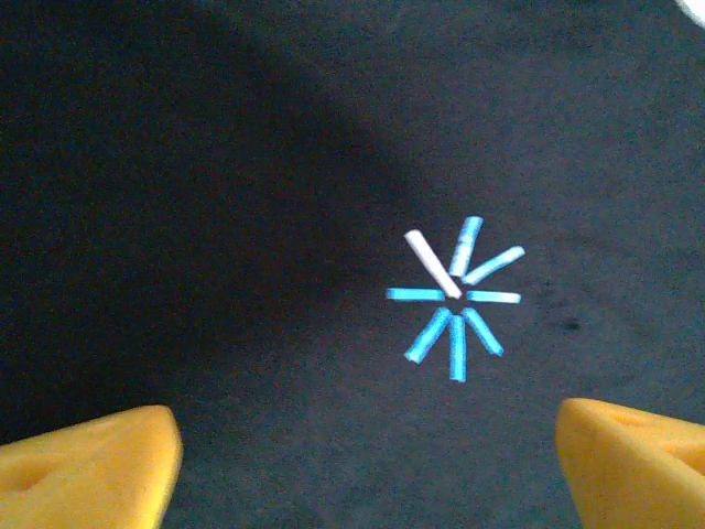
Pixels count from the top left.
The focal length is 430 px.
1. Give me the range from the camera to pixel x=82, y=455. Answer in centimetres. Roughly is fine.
7 centimetres
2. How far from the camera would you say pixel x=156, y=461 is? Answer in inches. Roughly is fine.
3 inches
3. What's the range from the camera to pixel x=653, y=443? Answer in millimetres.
69 millimetres
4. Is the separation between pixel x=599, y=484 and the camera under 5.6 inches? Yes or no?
yes
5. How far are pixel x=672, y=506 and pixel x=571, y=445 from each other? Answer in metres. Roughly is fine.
0.03 metres
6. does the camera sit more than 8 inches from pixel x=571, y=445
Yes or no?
no
